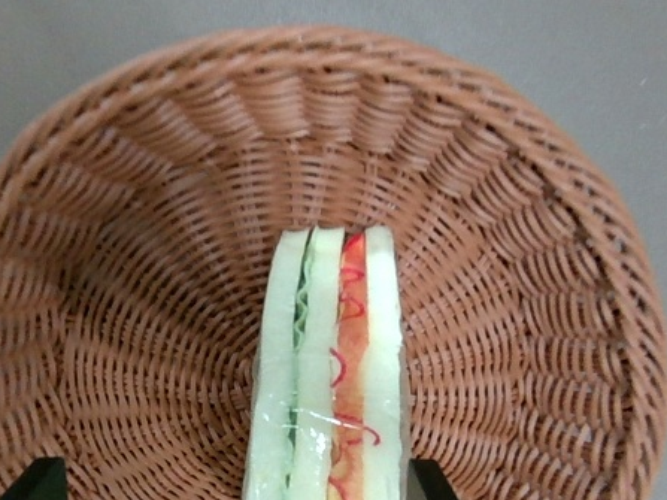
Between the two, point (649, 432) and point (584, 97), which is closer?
point (649, 432)

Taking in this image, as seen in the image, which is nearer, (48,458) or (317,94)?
(48,458)

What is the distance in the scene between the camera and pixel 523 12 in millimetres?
262

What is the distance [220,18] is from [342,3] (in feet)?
0.174

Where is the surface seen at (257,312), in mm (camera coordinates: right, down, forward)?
(-35, 29, 260)

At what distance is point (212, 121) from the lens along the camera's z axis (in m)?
0.229

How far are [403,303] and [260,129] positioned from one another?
0.097m

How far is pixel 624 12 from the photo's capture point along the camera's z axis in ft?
0.871

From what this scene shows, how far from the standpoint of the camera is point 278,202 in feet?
0.827

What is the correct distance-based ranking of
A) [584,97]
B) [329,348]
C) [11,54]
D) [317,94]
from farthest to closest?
[584,97] → [11,54] → [317,94] → [329,348]

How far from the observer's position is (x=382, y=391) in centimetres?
19.6

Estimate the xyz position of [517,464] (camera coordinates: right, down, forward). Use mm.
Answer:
(86, 101, 274)

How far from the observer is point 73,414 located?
26.2cm

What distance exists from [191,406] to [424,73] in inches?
6.87

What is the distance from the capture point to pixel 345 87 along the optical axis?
218 mm

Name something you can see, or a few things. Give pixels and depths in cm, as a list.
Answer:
- sandwich [324,439]: 18.5 cm

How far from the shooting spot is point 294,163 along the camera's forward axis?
251mm

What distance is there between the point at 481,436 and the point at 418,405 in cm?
3.8
